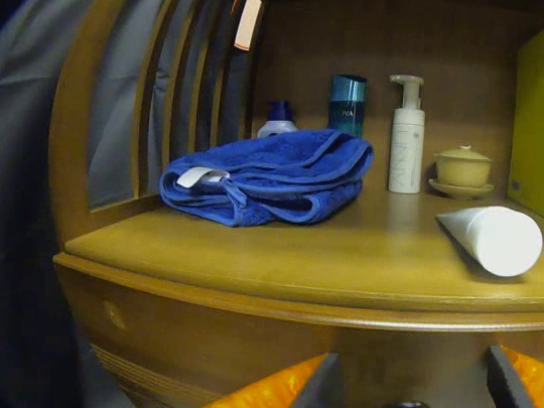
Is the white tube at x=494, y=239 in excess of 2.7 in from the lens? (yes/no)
Yes.
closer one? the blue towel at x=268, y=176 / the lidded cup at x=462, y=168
The blue towel.
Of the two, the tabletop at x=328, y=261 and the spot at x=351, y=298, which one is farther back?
The tabletop at x=328, y=261.
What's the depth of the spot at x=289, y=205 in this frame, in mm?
273 mm.
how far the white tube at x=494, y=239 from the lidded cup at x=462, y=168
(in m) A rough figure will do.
0.27 m.
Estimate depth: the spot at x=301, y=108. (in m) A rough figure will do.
0.50 m.
